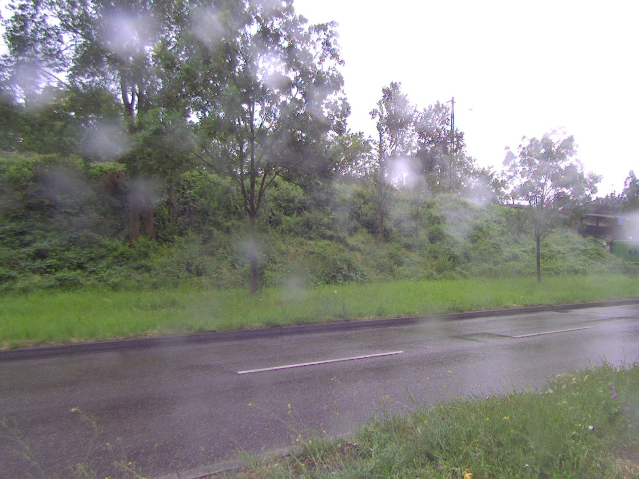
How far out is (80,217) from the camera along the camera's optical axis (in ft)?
54.9

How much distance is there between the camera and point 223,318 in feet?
31.6

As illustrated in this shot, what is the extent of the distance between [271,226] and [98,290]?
8.99 metres

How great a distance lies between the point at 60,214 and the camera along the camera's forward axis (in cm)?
1762

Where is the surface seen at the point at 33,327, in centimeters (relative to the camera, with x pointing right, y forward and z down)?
(-525, 811, 156)

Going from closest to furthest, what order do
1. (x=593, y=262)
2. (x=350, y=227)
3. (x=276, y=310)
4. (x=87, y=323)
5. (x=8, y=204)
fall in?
(x=87, y=323) → (x=276, y=310) → (x=8, y=204) → (x=350, y=227) → (x=593, y=262)

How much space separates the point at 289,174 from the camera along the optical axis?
573 inches

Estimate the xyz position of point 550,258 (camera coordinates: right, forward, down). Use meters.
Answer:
(15.10, 26.81, 1.20)

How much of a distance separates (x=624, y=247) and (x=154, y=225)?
48528 millimetres

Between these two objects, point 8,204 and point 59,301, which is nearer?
point 59,301

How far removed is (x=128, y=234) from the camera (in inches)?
698

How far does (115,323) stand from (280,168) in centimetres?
647

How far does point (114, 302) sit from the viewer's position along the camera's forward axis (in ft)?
37.4

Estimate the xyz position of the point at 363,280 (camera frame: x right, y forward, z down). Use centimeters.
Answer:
(182, 1735, 165)

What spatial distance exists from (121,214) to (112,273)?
5577mm

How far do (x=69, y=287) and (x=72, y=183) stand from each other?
7494mm

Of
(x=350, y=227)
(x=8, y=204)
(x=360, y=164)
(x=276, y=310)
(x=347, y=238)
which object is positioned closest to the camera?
(x=276, y=310)

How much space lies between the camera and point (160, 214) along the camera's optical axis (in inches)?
752

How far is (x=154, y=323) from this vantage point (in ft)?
30.0

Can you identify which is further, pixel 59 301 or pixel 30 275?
pixel 30 275

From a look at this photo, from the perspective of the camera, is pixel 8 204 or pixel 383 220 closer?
pixel 8 204

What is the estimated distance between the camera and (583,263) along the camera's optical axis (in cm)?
2793

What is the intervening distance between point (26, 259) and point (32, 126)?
473 cm
